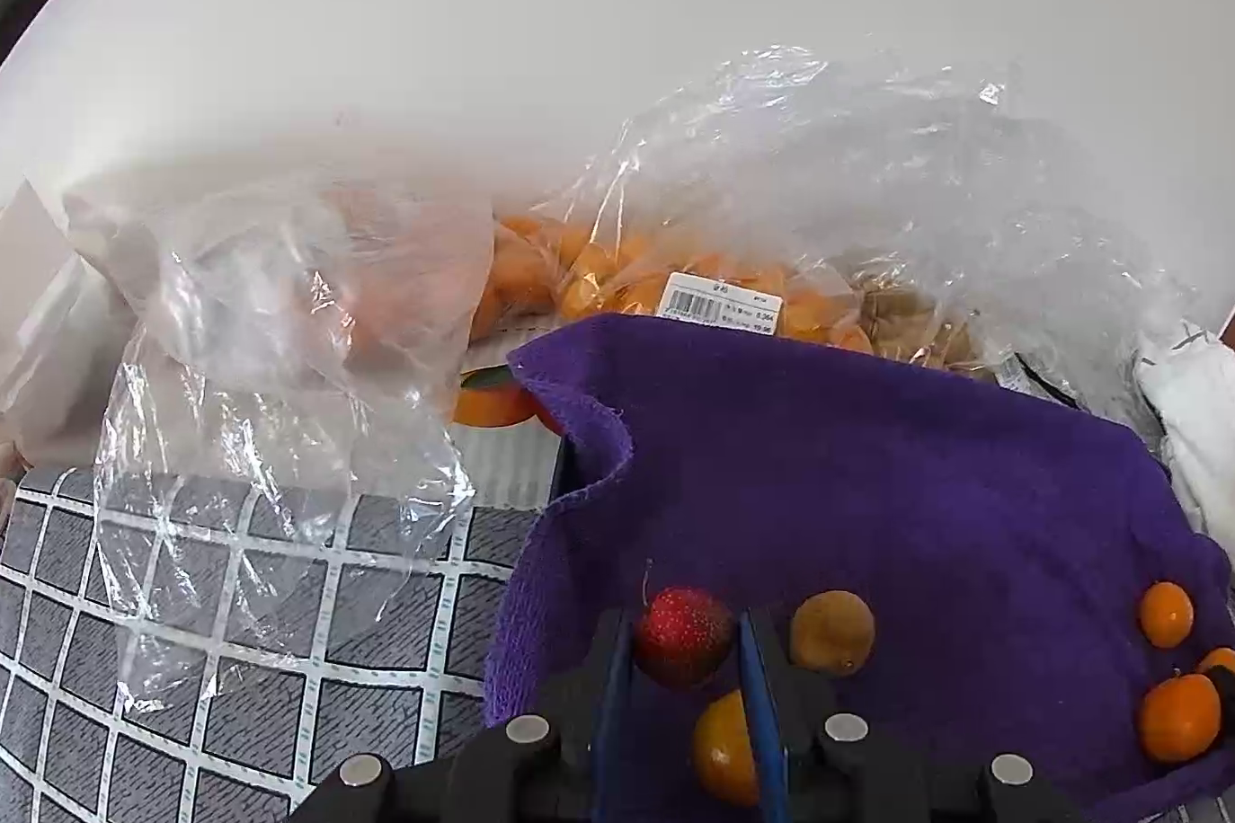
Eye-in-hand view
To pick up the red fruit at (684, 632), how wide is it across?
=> 2 cm
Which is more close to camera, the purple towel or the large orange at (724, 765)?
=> the large orange
